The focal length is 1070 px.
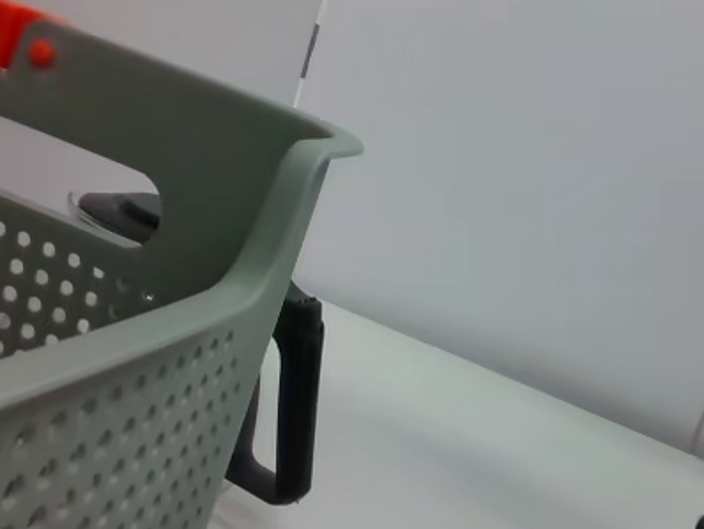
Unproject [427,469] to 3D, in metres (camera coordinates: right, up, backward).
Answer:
(0.041, -0.114, -0.591)

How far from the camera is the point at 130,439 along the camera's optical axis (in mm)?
235

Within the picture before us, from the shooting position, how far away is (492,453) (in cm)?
64.4

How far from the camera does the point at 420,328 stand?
849 mm

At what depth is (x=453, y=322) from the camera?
0.840m

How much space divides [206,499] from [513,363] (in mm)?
544

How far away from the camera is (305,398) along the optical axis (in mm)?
428

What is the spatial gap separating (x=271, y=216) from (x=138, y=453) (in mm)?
65

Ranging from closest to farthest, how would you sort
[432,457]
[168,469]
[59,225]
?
[168,469]
[59,225]
[432,457]

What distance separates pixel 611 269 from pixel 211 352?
579 millimetres

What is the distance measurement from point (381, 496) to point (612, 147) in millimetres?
364

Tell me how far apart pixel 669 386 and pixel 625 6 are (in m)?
0.280

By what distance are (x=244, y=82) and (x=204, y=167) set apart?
52.5 centimetres

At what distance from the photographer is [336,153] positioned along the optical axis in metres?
0.278

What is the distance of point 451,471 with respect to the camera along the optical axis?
59.8 cm

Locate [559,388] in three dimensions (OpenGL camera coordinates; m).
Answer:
(0.161, -0.096, -0.822)

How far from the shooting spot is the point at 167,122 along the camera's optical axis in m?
0.358

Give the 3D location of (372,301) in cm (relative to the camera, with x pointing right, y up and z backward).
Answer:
(1.6, -3.0, -85.8)

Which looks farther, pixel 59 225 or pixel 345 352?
pixel 345 352

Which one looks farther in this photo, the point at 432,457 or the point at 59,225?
the point at 432,457

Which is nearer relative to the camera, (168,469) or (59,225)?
(168,469)

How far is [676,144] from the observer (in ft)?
2.535

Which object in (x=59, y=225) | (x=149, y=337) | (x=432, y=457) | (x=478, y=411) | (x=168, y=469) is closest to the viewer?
(x=149, y=337)
